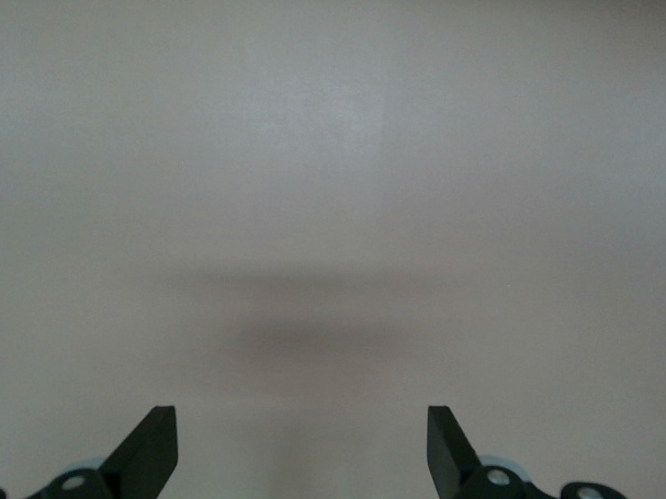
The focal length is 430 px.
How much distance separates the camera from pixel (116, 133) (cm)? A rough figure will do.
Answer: 57
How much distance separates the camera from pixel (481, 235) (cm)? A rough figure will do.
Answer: 60
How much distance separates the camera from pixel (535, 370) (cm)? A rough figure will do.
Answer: 64
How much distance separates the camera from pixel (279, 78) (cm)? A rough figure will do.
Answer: 56
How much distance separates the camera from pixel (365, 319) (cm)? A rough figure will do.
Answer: 62
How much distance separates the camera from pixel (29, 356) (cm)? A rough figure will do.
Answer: 62
